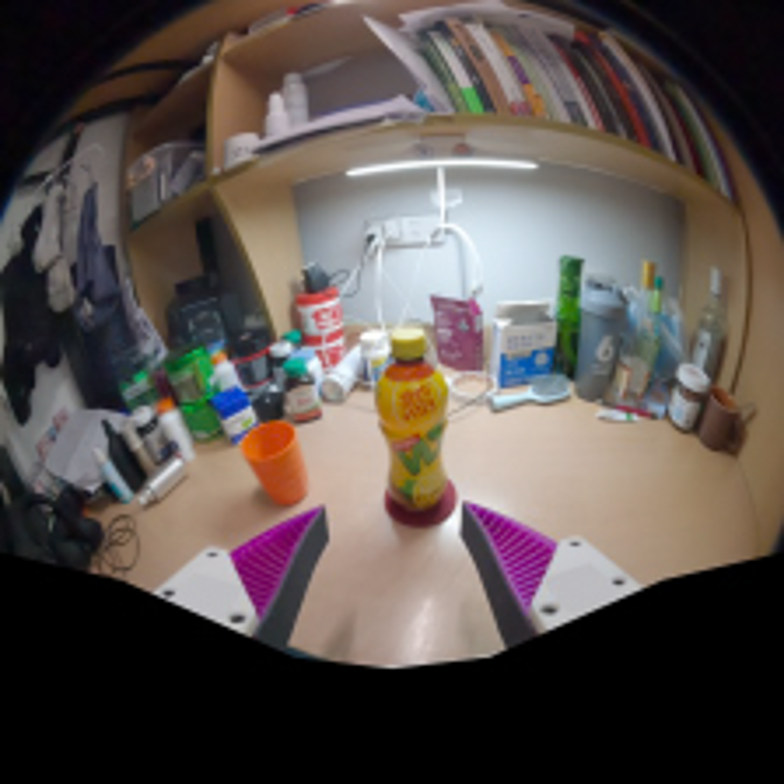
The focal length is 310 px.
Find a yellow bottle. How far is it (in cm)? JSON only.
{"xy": [411, 397], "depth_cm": 23.9}
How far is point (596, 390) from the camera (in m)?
0.479
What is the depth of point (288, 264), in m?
0.626
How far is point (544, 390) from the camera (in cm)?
51.6
